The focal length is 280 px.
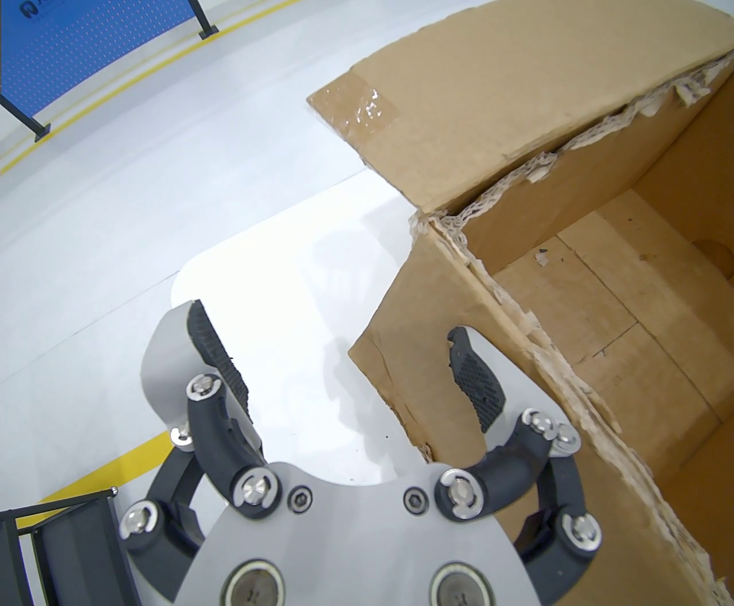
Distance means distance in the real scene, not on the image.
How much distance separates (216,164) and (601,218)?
1532 mm

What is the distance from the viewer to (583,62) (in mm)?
134

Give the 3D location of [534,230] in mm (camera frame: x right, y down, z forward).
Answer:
(148, -65, 223)

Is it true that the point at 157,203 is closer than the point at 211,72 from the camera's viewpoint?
Yes

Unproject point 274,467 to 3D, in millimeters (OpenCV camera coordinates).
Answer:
(-19, 38, 65)

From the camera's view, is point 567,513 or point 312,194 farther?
point 312,194

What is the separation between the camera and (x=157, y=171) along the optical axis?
1.37 m

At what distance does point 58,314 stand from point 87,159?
101.9 centimetres

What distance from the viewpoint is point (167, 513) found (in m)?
0.07

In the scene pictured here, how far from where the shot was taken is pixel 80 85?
1734 mm

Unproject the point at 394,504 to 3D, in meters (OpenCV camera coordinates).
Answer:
(0.008, 0.042, 0.058)

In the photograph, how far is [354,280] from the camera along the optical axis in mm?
289

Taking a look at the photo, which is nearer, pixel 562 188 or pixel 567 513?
pixel 567 513

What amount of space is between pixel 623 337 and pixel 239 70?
2.21 m

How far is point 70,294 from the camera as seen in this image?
118.1 cm

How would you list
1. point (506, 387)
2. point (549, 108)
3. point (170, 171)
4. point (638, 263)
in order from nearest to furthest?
1. point (506, 387)
2. point (549, 108)
3. point (638, 263)
4. point (170, 171)

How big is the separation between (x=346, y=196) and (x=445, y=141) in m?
0.21

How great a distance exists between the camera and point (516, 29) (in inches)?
5.84

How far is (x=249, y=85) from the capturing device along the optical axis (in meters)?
1.51

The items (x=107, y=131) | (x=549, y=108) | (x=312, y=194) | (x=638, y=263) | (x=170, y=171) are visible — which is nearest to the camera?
(x=549, y=108)

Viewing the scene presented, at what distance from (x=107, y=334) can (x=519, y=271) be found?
143.8 centimetres

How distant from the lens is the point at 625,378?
8.86 inches

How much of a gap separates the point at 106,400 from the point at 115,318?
33.5 cm
